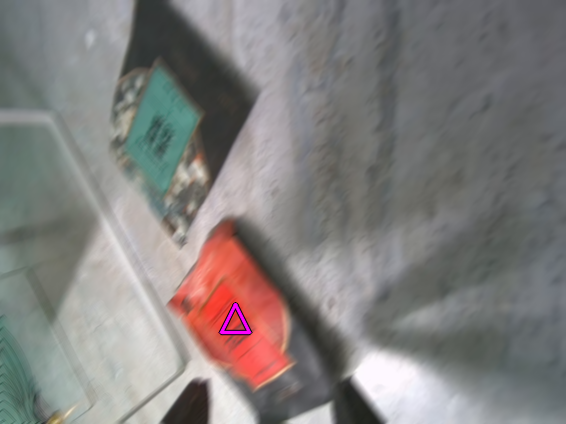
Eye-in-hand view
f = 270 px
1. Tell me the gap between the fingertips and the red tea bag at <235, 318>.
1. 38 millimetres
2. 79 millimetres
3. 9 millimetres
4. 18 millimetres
1
